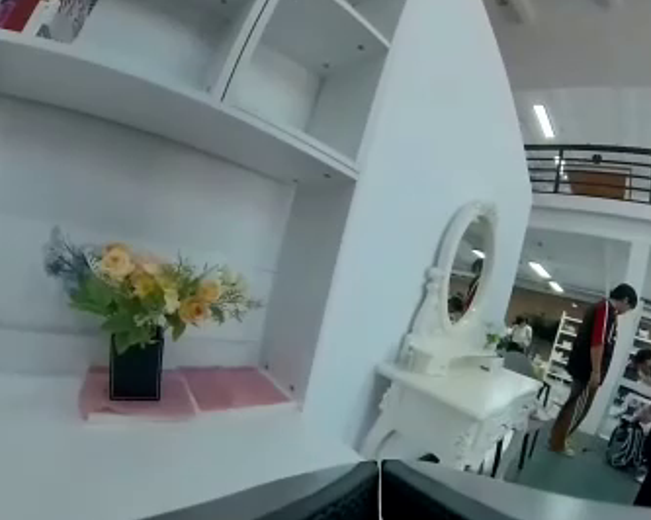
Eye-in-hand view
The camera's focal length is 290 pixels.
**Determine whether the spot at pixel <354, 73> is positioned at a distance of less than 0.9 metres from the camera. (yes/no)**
Yes

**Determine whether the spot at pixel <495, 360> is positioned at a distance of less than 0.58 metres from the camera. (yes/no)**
No

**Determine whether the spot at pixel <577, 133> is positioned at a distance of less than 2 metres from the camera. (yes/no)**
No

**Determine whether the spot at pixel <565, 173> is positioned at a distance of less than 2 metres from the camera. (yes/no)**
No

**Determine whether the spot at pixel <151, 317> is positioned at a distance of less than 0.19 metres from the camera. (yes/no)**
No

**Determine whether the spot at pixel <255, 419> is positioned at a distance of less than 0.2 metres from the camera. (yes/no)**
No

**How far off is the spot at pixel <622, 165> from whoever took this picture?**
Approximately 2.76 metres

